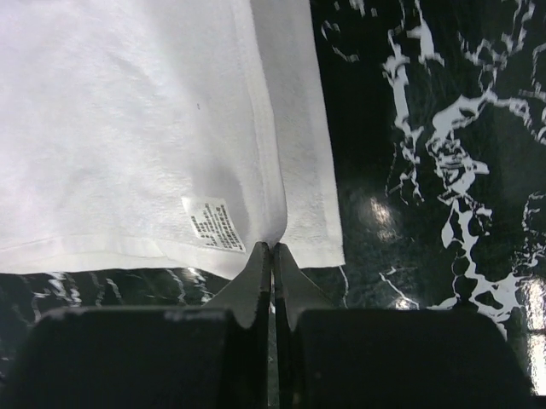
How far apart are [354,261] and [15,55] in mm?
237

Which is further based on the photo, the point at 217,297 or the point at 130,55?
the point at 130,55

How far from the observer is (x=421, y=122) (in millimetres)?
172

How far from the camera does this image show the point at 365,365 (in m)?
0.03

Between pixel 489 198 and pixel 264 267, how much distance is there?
14.0cm

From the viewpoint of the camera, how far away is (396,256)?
206mm

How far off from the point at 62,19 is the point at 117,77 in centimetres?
3.9

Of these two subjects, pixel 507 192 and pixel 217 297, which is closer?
pixel 217 297

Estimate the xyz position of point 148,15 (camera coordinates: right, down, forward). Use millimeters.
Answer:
(-65, -99, 169)

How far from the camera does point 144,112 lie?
0.19 m

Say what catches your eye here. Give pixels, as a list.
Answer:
- small sewn label (215,223)

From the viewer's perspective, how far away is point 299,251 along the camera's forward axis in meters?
0.22

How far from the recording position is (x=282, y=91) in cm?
17.6

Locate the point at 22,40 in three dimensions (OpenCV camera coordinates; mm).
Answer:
(-144, -95, 188)

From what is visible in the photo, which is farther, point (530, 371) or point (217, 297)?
point (530, 371)

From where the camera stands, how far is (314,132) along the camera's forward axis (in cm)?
18.4

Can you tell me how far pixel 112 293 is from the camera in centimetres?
26.9

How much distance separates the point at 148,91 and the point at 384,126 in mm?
132
